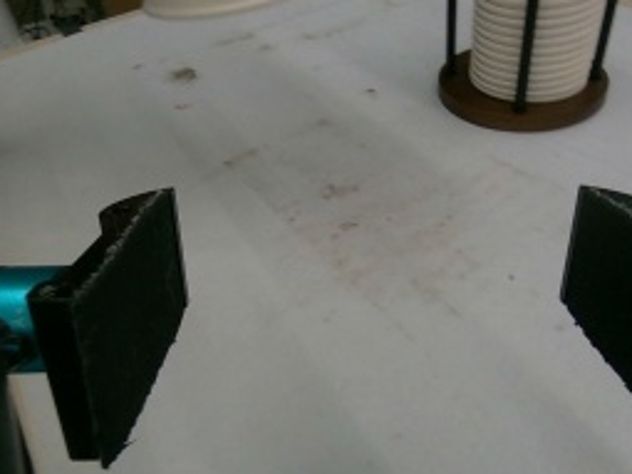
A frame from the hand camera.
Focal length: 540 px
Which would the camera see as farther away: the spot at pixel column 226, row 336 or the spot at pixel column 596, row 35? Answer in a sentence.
In terms of distance to the camera, between the spot at pixel column 226, row 336 and the spot at pixel column 596, row 35 the larger belongs to the spot at pixel column 596, row 35.
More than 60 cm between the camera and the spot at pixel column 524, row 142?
no
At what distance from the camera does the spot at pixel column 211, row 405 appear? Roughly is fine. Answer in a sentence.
From the viewpoint of this photo, the spot at pixel column 211, row 405 is 21 cm away.
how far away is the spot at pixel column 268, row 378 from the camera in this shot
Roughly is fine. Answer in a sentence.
The distance between the lens and the spot at pixel column 268, row 378 is 21 cm.
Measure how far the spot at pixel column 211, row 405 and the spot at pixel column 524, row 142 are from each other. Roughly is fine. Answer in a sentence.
distance from the spot at pixel column 211, row 405 to the spot at pixel column 524, row 142 is roughly 23 cm
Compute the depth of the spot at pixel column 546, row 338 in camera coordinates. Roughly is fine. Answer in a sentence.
From the lens, the spot at pixel column 546, row 338 is about 21 cm away.
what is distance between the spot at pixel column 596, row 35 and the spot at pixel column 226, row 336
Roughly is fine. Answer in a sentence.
The segment joining the spot at pixel column 596, row 35 and the spot at pixel column 226, row 336 has a length of 27 cm.
